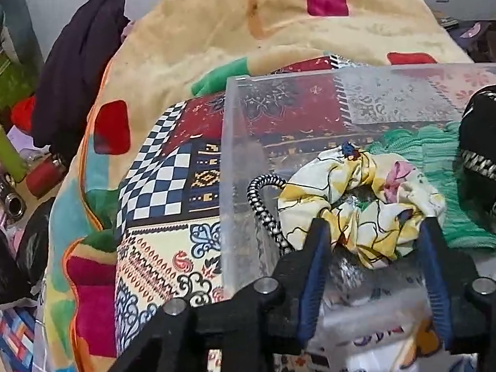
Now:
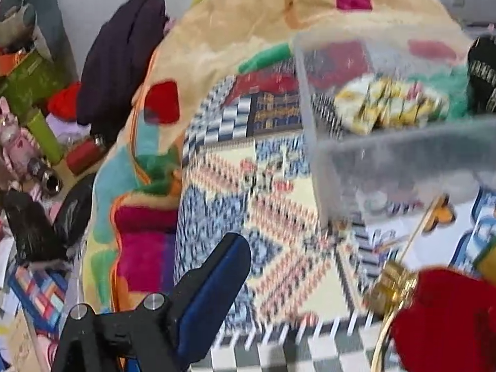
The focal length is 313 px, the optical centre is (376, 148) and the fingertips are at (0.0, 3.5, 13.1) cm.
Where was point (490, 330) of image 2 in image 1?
out of view
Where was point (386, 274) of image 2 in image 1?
out of view
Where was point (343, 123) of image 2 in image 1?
[291, 239]
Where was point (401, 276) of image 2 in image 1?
out of view
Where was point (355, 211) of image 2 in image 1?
[315, 344]
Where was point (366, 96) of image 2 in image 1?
[324, 191]
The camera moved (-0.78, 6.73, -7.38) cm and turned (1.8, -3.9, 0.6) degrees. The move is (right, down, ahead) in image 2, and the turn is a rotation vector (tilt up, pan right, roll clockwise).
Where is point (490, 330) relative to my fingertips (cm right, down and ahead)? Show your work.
Same point in image 1: out of view, so can't triangulate
Depth ≈ 13.5 cm
Right of the camera ≈ 5.9 cm
Down from the camera ≈ 9.5 cm
Offset = (right, down, depth) - fingertips = (5.9, 9.5, 13.5) - (0.0, 3.5, 13.1) = (5.9, 6.0, 0.4) cm
Between the fingers? no
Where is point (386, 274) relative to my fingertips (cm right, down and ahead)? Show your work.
Same point in image 1: out of view, so can't triangulate
Depth ≈ 16.1 cm
Right of the camera ≈ 0.5 cm
Down from the camera ≈ 6.9 cm
Offset = (right, down, depth) - fingertips = (0.5, 6.9, 16.1) - (0.0, 3.5, 13.1) = (0.5, 3.4, 3.0) cm
Between the fingers? no
